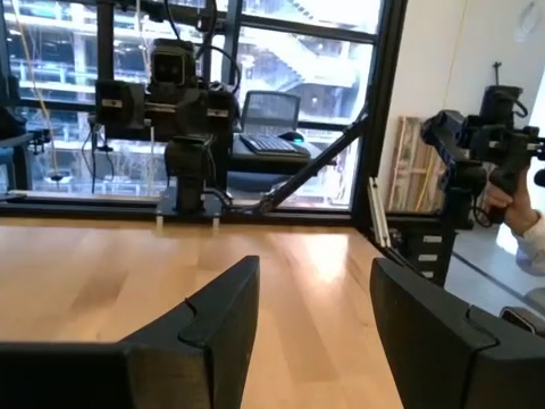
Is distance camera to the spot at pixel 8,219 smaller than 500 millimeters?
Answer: No.
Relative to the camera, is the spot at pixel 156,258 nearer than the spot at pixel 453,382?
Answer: No.
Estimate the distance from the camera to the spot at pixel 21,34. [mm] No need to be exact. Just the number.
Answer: 2953
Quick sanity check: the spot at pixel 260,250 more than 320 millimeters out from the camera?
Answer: Yes.
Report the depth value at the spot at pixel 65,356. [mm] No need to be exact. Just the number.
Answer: 35
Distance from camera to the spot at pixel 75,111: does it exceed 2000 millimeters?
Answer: Yes.
